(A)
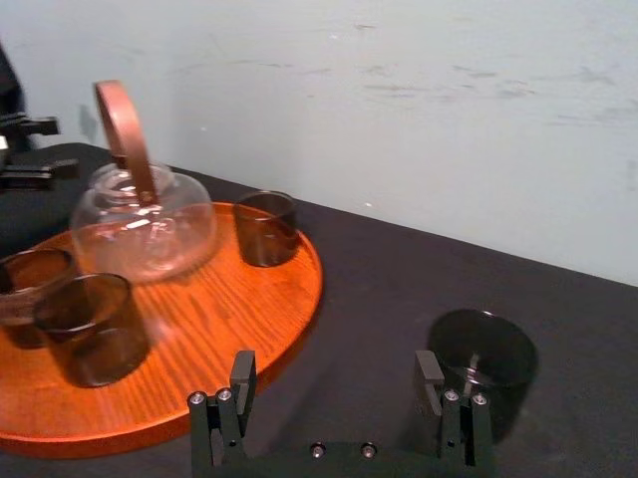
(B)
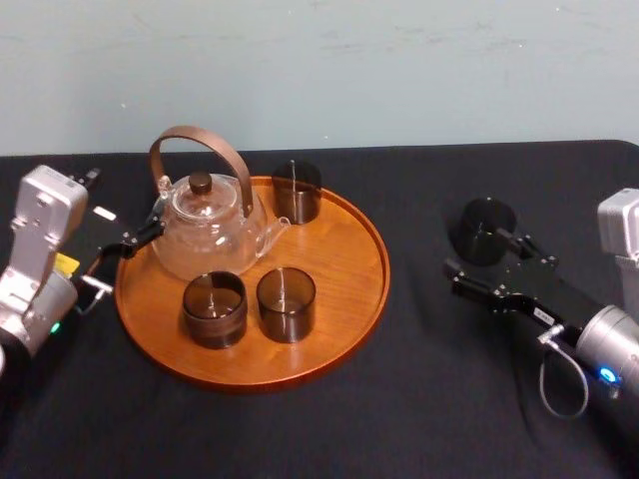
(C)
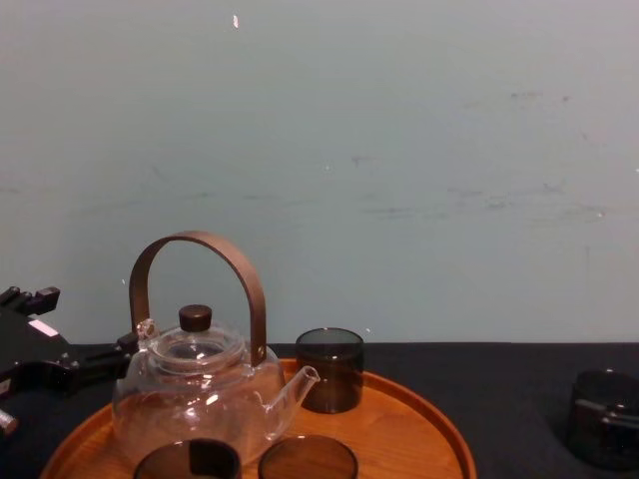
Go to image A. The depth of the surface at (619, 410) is 26.3 cm.
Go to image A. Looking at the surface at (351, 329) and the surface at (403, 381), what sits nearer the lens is the surface at (403, 381).
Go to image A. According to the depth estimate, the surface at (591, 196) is 37.6 cm from the camera.
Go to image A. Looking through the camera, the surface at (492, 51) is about 36.8 cm away.
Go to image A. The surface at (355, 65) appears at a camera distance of 44.7 cm.
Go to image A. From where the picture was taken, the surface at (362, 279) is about 39.8 cm away.
